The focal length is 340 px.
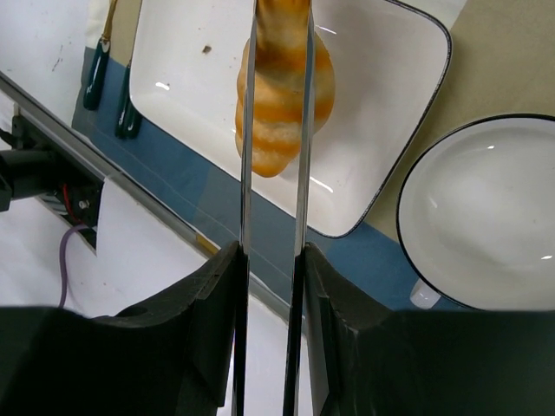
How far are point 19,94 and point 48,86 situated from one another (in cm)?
7.7

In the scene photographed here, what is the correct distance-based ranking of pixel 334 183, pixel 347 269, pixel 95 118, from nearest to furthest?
pixel 334 183, pixel 347 269, pixel 95 118

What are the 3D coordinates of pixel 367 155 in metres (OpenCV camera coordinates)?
(0.057, -0.035, 0.236)

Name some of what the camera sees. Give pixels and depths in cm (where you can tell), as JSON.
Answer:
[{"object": "bread", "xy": [279, 121]}, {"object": "plate", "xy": [217, 78], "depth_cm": 29.3}]

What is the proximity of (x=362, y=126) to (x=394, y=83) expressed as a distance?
3.4cm

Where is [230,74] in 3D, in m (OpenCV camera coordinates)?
(-0.046, -0.110, 0.285)

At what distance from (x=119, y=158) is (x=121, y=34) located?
13.2 centimetres

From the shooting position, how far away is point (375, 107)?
0.226 m

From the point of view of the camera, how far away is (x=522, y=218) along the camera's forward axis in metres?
0.200

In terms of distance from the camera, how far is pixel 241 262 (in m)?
0.138

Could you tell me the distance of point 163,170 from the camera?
35.9cm

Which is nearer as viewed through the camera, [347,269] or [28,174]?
[347,269]

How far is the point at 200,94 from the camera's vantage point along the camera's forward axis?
305mm

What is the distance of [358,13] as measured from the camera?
21.6 cm

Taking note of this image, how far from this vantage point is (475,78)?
0.667ft

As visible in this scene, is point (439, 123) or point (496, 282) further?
point (439, 123)

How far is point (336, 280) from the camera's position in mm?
99

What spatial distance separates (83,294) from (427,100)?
53.7 cm
